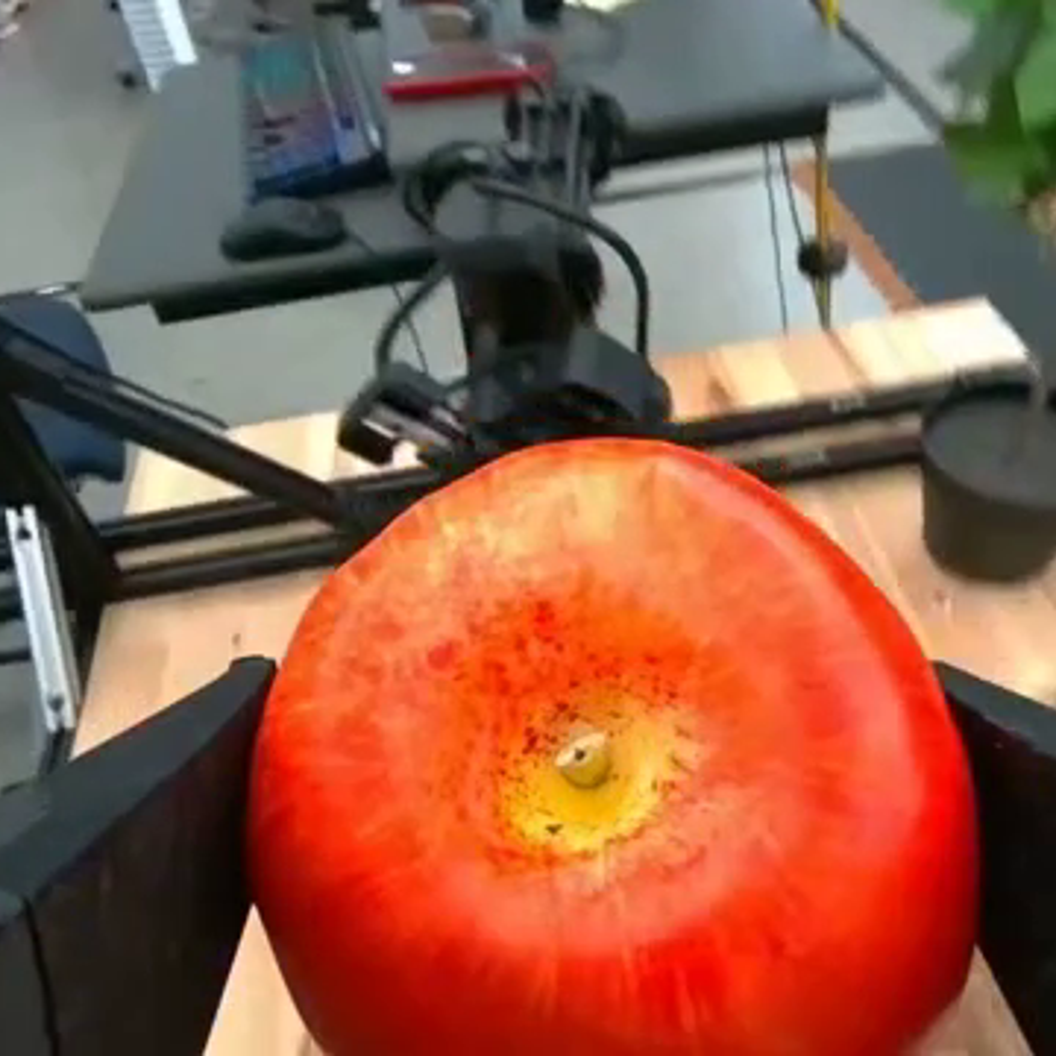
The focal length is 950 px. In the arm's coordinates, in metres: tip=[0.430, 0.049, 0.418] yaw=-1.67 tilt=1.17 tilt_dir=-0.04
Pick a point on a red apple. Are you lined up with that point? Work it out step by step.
Red apple: at (605, 749)
Spot straight below the gripper: (605, 694)
Error right in the image ≈ 0.000 m
Error up in the image ≈ -0.019 m
Image right, in the arm's axes = (cos(yaw), sin(yaw)) = (cos(-1.67), sin(-1.67)) = (-0.099, -0.995)
Image up, in the arm's axes = (-sin(yaw), cos(yaw)) = (0.995, -0.099)
Move = error right × image right + error up × image up = 0.000 × (-0.099, -0.995) + (-0.019) × (0.995, -0.099) = (-0.019, 0.002) m
New position = tip + move = (0.430, 0.049) + (-0.019, 0.002) = (0.411, 0.051) m
Length of the move = √((-0.019)² + 0.002²) = 0.019 m
Lined up (within 0.02 m)? 0.019 < 0.02, so yes
